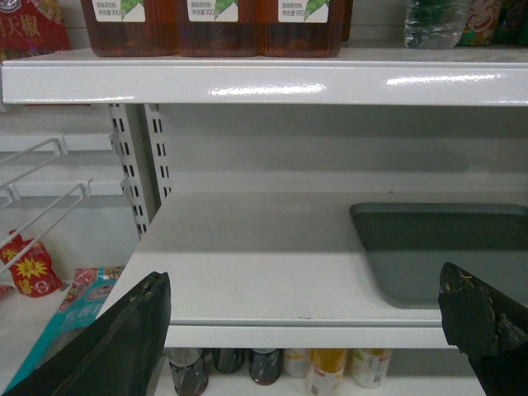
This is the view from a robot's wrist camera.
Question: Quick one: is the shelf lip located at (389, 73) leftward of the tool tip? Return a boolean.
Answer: False

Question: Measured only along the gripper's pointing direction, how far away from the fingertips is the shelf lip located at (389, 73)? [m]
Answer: 0.204

